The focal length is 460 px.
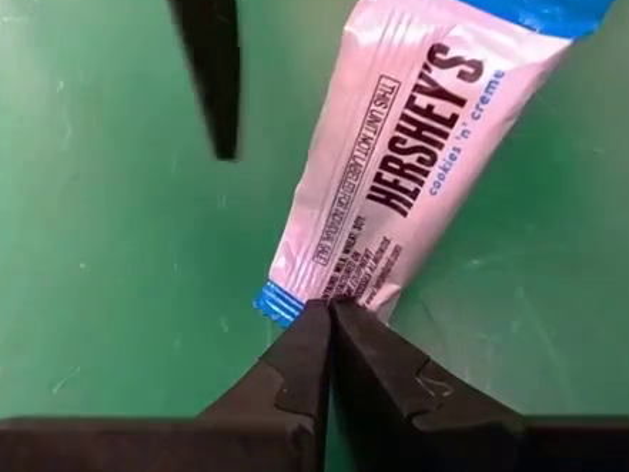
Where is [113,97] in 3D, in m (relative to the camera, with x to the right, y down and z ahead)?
(-0.070, -0.048, 0.157)

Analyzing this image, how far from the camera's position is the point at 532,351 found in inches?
4.15

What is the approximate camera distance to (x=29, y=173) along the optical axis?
14.5 cm

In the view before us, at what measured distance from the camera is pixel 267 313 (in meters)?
0.114

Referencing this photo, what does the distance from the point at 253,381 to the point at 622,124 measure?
0.125 m

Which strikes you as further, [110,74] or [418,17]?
[110,74]

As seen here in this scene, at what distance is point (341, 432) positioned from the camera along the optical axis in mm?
98

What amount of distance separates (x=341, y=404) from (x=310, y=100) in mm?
94

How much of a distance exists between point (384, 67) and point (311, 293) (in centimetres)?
5.2

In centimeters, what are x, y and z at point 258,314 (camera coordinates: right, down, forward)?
(-1.4, 2.0, 11.5)

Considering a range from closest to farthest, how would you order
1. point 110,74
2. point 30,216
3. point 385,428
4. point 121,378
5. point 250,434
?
point 250,434
point 385,428
point 121,378
point 30,216
point 110,74

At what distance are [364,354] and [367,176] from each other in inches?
1.32

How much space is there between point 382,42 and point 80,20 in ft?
0.510

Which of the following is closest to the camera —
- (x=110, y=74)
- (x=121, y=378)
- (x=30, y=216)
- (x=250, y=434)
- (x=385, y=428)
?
(x=250, y=434)

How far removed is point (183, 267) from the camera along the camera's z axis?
12.3cm

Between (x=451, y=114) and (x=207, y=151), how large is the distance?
8.4cm

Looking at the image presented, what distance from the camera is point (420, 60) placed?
0.077 metres

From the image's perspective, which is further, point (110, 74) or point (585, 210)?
point (110, 74)

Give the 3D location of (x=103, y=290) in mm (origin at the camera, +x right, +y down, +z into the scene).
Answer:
(-58, 15, 122)

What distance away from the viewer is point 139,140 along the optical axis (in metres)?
0.146

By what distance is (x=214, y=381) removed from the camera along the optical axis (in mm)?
108

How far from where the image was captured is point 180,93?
6.08 inches

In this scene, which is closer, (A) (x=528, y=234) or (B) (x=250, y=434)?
(B) (x=250, y=434)
